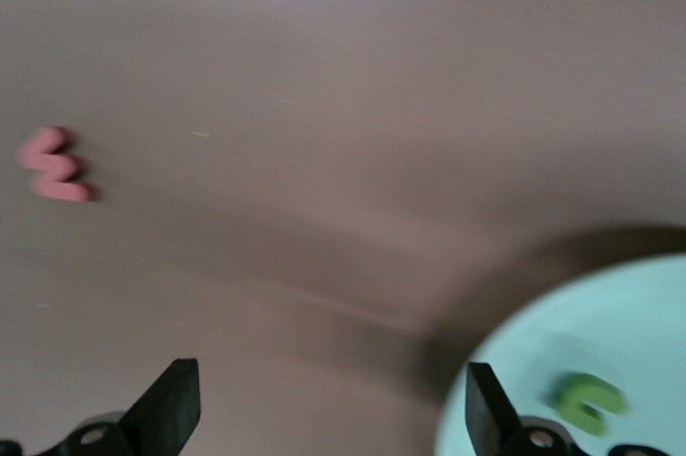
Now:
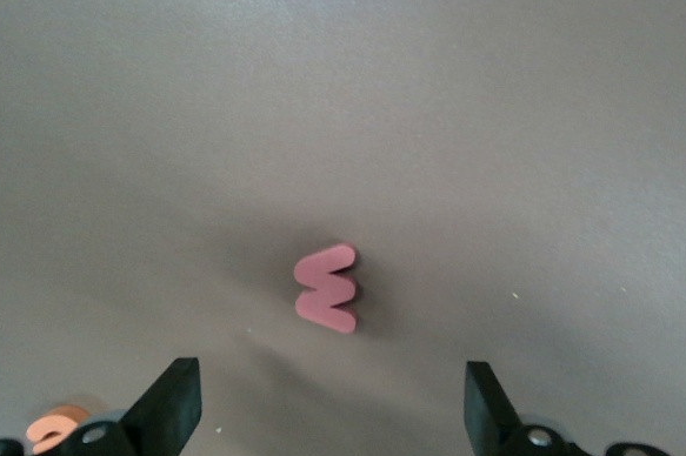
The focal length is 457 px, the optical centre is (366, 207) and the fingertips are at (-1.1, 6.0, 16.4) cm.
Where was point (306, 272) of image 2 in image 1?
[25, 156]
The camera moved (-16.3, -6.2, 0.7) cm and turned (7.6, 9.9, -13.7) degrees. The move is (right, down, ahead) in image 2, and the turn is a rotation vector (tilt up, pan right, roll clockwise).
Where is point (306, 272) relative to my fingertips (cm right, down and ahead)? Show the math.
In image 1: (25, 156)
Lens distortion: small
Without the rotation = (25, 156) rotated by (-7.6, -9.9, 13.7) degrees = (-89, 113)
Parallax in x = -89 − 306 = -395 px
Pixels from centre = -89 − 366 = -455 px
Depth = (focal length × move right − pixels from centre × move ahead) / parallax = (457 × (-16.3) − (-455) × 0.7) / (-395) = (-7449.1 − (-318.5)) / (-395) = -7130.6 / (-395) = 18.1 cm
Right of the camera = (x − centre x) × depth / focal length = (306 − 366) × 18.1 / 457 = -2.4 cm
Down from the camera = (y − centre y) × depth / focal length = (272 − 207) × 18.1 / 457 = 2.6 cm
From the fingertips = (right, down, depth) − fingertips = (-2.4, 2.6, 18.1) − (-1.1, 6.0, 16.4) = (-1.3, -3.4, 1.7) cm
Between the fingers? no
